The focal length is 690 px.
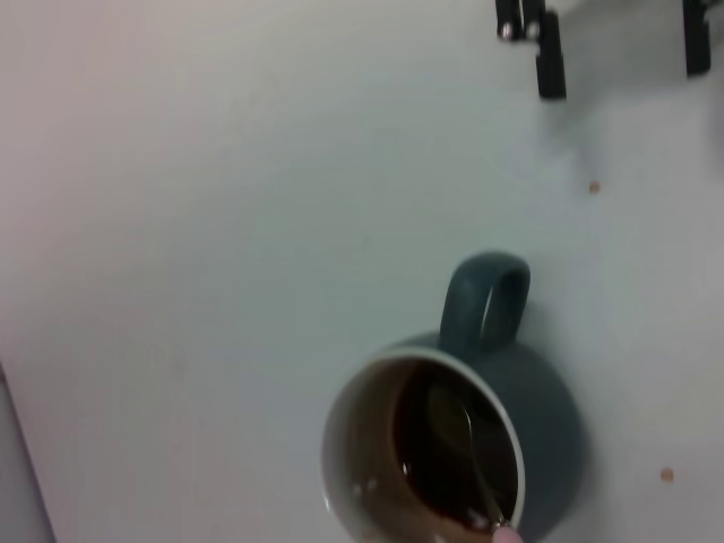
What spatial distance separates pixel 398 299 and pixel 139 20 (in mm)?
249

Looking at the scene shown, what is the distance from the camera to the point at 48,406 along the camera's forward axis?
1.485ft

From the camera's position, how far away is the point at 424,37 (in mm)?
341

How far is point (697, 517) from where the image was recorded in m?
0.273

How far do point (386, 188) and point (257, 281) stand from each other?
0.299ft

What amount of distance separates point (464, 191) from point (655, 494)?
153mm

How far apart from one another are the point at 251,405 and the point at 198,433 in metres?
0.041

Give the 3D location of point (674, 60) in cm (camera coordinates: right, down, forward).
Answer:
(13.1, -8.8, 28.5)

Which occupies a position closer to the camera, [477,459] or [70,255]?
[477,459]

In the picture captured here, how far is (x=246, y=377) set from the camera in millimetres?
382

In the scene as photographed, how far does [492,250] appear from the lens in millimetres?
320

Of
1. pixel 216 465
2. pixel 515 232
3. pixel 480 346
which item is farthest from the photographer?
pixel 216 465

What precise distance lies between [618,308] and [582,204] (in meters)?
0.047

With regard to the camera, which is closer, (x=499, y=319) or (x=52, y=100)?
(x=499, y=319)

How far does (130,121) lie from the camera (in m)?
0.432

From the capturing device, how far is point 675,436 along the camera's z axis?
27.9 cm

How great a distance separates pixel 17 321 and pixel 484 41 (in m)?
0.353

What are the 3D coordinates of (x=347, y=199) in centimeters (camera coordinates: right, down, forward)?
(-0.3, -3.9, 35.7)

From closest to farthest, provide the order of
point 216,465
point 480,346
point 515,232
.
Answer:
1. point 480,346
2. point 515,232
3. point 216,465

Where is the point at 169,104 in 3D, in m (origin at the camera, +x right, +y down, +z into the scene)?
(-0.112, -0.103, 0.419)

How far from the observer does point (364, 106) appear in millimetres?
356

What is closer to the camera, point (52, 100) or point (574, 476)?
point (574, 476)

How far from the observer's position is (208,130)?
40.3 centimetres
